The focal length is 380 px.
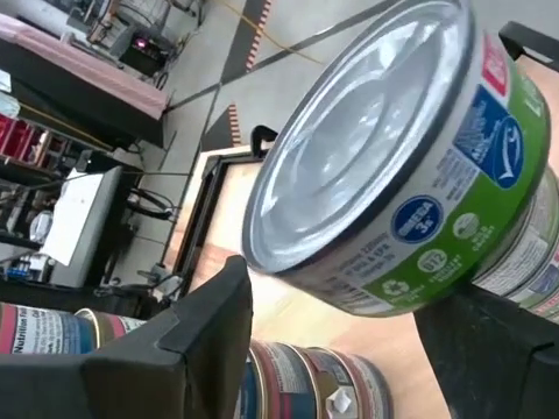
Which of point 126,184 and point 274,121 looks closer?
point 126,184

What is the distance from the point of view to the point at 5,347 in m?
0.153

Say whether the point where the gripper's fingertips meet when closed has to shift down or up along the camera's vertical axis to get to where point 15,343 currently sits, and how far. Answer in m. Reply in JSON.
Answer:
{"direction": "down", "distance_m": 0.035}

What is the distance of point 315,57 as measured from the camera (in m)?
2.414

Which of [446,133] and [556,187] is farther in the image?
[556,187]

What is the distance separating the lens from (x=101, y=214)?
1.112 meters

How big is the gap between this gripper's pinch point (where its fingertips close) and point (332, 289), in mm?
22

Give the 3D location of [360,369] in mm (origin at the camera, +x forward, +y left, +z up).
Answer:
(268, -59, -116)

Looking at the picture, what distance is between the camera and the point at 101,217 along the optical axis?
3.638 feet

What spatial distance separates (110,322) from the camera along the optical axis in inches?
7.39

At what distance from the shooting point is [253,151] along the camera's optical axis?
78.6cm

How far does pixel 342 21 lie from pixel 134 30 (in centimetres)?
346.4

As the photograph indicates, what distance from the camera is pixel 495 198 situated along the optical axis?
2.95 inches

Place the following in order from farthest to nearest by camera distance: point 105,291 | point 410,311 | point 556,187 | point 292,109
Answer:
point 292,109, point 105,291, point 556,187, point 410,311

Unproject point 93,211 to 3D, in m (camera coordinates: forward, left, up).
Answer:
(1.154, 0.555, -0.006)

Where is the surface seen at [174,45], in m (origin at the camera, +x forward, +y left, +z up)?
(4.929, 1.355, 2.114)

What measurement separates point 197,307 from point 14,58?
14.052 feet

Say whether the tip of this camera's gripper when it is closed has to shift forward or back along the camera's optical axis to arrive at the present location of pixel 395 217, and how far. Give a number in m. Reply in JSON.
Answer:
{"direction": "back", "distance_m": 0.035}

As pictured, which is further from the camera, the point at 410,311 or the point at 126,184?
the point at 126,184

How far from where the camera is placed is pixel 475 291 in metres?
0.080

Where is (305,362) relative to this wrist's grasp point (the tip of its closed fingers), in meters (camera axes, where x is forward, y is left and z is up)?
(0.128, -0.001, -0.078)

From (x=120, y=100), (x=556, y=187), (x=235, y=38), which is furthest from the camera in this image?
(x=120, y=100)

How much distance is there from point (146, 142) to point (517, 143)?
4356 mm

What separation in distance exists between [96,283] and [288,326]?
35.04 inches

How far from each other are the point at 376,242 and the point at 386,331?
0.240 m

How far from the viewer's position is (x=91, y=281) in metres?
1.080

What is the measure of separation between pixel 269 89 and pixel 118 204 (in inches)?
72.57
